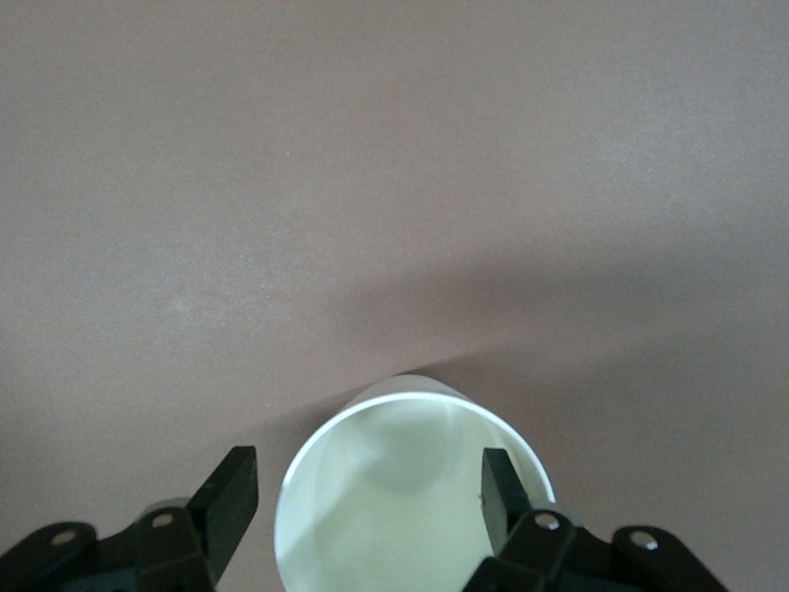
fingers to the cup seen at 407,519 how far
Roughly is fine.
about 39 mm
